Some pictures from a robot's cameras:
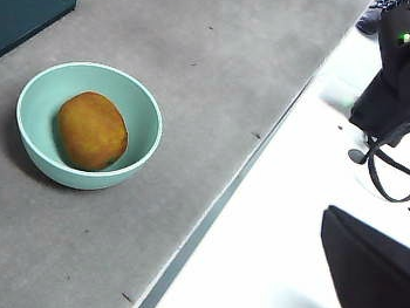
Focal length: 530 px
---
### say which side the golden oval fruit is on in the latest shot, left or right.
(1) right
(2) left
2

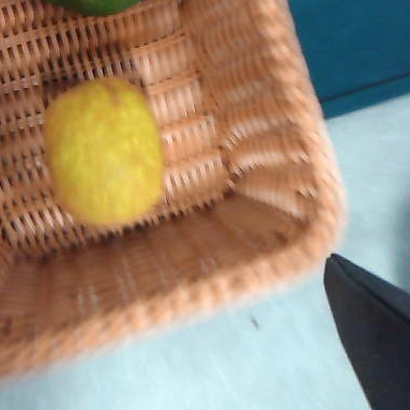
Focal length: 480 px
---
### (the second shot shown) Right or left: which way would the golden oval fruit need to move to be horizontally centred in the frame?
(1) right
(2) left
1

